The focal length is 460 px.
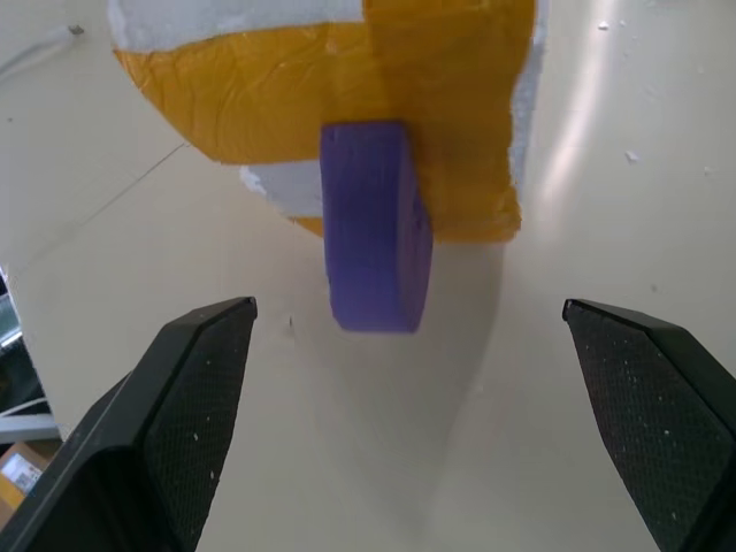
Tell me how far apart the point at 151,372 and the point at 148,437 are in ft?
0.038

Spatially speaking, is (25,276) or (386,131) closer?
(386,131)

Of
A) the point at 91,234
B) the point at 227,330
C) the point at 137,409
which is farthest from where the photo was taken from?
the point at 91,234

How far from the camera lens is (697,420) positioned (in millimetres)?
63

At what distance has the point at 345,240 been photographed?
0.108 m

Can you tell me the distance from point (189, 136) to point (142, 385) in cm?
6.7

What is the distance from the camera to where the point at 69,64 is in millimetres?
333

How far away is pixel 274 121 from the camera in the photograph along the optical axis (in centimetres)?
9.9

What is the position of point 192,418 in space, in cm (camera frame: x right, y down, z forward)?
(-2.6, 2.1, 6.8)

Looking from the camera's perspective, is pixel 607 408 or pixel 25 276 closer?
pixel 607 408

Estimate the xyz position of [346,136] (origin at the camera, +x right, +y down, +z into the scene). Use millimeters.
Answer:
(-4, -30, 96)

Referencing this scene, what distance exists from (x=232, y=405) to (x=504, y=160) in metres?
0.085

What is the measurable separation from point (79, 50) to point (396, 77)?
35.2cm

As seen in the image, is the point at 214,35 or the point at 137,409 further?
the point at 214,35

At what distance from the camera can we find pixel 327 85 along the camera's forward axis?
0.098m

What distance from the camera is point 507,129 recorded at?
0.333ft

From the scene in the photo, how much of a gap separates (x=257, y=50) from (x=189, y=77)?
0.015 metres

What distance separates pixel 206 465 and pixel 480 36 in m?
0.085

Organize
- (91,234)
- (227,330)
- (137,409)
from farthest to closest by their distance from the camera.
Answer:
(91,234) → (227,330) → (137,409)

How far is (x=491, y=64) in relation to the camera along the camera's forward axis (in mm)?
83

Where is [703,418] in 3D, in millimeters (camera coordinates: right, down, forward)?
(46, 19, 62)

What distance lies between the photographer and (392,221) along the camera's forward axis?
10.3cm

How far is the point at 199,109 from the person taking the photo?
98 mm
